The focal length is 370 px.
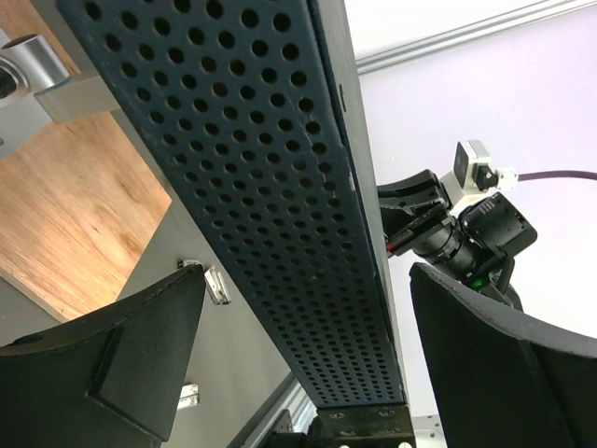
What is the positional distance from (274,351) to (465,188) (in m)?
0.543

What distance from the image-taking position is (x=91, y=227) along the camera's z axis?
0.380 m

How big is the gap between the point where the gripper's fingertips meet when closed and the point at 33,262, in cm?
29.0

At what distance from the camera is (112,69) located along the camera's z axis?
2.66 inches

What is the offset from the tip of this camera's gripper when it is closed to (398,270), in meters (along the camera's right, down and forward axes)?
(0.229, 0.091, 0.728)

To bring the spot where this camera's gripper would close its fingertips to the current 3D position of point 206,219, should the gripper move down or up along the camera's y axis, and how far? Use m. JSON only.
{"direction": "up", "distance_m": 0.020}

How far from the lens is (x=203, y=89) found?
0.227ft

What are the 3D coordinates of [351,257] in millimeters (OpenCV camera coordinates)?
(13, 9, 98)

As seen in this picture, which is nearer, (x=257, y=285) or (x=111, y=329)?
(x=111, y=329)

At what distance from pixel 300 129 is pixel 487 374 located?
2.77 inches

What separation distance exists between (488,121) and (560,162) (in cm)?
18.1

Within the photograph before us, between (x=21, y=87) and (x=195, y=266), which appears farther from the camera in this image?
(x=21, y=87)

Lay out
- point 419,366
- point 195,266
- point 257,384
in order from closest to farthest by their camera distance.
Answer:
point 195,266, point 257,384, point 419,366

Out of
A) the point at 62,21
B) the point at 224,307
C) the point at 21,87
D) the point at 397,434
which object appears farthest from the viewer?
the point at 224,307

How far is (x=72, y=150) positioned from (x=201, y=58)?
1.250 feet

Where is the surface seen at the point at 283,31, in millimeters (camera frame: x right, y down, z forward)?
(-3, -33, 62)

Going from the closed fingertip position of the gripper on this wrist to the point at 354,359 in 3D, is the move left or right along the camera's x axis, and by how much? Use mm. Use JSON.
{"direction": "right", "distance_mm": 18}

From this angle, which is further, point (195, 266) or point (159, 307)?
point (195, 266)

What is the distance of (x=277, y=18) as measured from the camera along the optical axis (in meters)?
0.062

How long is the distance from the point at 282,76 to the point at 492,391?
0.081 m

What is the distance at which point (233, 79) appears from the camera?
0.068 m

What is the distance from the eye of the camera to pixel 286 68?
66mm

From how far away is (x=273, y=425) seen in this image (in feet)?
2.258

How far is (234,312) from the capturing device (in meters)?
0.648

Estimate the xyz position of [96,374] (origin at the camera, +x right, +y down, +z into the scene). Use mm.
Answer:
(-43, 31, 75)

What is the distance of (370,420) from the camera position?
0.578ft

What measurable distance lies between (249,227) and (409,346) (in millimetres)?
870
